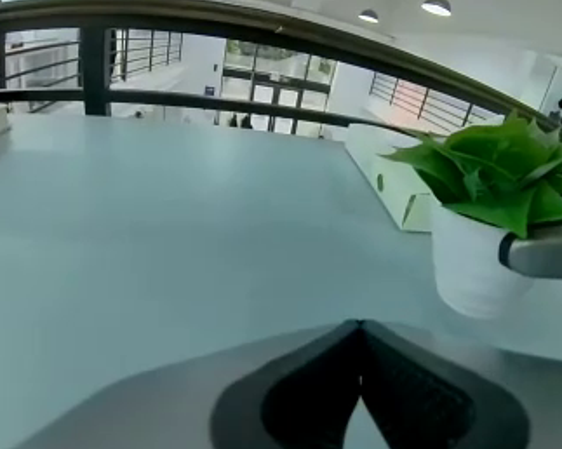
Out of the spot at pixel column 329, row 6 and the spot at pixel column 214, row 87, the one further from the camera is the spot at pixel column 214, row 87.
Measured from the camera, the spot at pixel column 279, row 84 is 6.76 m away.
The Euclidean distance from the spot at pixel column 279, row 84 to the spot at pixel column 491, row 67 measures 5.38 m.
Between the spot at pixel column 414, row 98 and the spot at pixel column 220, row 21, the nearer to the camera turns out to be the spot at pixel column 220, row 21.
The z-distance from the camera to the spot at pixel column 498, row 335 is 0.17 m.
Relative to the camera, the spot at pixel column 491, row 67 sits at a depth of 3.03 m.
